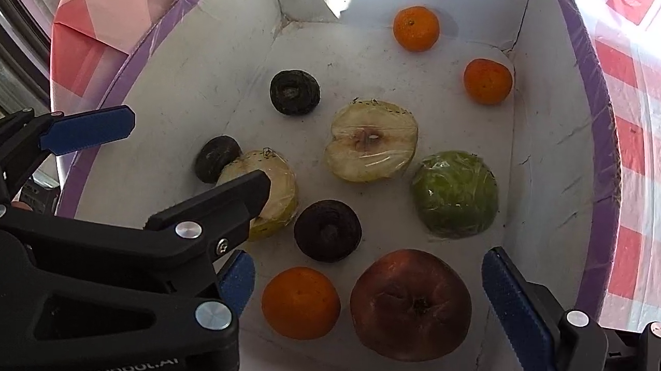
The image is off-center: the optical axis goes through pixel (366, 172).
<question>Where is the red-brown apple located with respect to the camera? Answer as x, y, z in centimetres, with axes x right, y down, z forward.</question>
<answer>(2.0, 6.4, 14.1)</answer>
